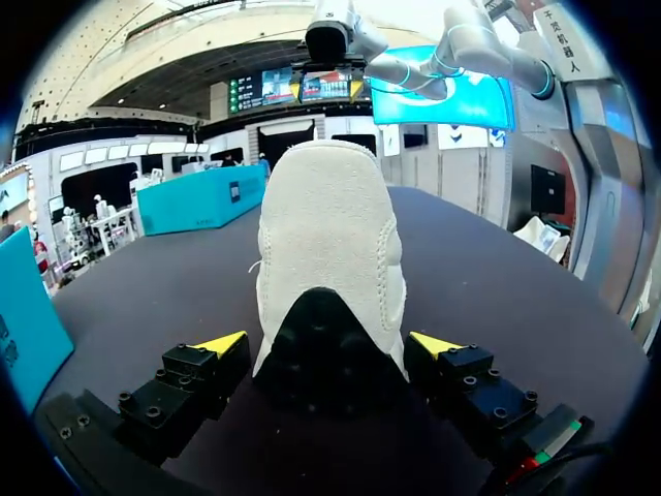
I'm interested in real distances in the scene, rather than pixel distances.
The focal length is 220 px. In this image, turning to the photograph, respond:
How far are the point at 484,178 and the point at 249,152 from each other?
6.146 metres

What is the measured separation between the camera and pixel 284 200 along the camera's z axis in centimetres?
6.8

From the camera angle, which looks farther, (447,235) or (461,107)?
(461,107)

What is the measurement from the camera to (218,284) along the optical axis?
0.227 m

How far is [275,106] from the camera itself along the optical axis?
5.368 meters

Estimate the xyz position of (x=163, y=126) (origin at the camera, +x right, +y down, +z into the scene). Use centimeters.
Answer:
(-477.8, -366.8, 416.2)

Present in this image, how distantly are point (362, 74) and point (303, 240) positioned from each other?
0.365 meters

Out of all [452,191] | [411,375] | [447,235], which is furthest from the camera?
[452,191]

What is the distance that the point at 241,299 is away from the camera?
0.655 ft

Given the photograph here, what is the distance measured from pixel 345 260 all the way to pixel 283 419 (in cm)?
9.4

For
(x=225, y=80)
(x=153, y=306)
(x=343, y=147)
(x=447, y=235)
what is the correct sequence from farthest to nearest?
(x=225, y=80), (x=447, y=235), (x=153, y=306), (x=343, y=147)

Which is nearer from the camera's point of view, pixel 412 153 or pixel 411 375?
pixel 411 375

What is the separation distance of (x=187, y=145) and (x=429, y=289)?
7.526 metres

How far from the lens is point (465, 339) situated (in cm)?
13.1

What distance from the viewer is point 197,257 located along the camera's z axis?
1.002 ft

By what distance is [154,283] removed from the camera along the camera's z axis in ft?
0.745

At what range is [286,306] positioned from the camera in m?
0.072

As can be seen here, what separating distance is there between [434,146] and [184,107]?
7.089 m

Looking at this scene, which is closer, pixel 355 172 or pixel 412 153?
pixel 355 172

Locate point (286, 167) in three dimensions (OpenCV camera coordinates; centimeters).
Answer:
(-1.4, -2.8, 6.7)

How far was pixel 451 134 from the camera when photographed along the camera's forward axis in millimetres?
3379

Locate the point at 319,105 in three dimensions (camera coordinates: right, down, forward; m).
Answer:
(-0.266, -4.395, 5.464)

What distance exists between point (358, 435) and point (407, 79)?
0.810 m
